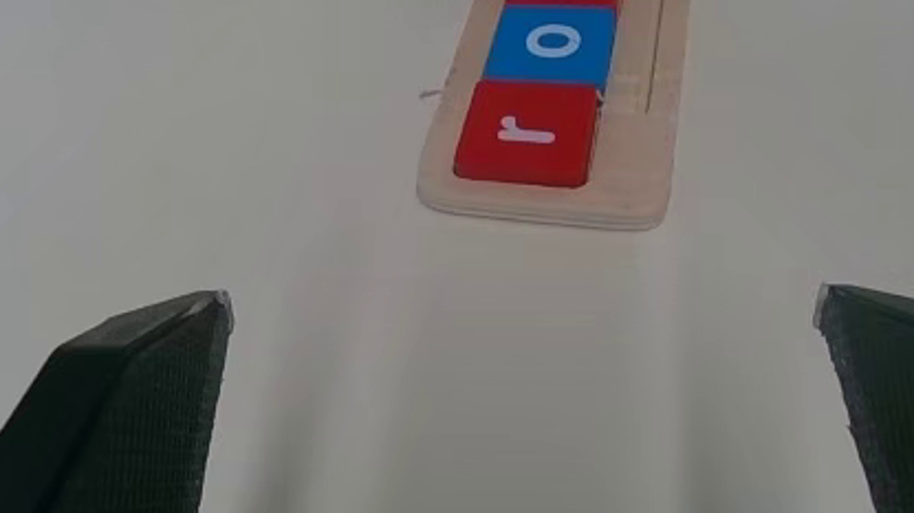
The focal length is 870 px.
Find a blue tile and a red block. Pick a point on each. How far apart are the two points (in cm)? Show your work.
Blue tile: pixel (545, 45), depth: about 22.0 cm
Red block: pixel (529, 133), depth: about 20.1 cm
Gap in the image plane: about 2.5 cm
Depth gap = 22.0 - 20.1 = 1.9 cm
Straight-line distance = sqrt(gap in the image plane^2 + depth gap^2) = sqrt(2.5^2 + 1.9^2) = 3.1 cm
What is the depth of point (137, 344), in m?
0.079
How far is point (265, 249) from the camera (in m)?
0.201
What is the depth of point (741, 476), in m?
0.153
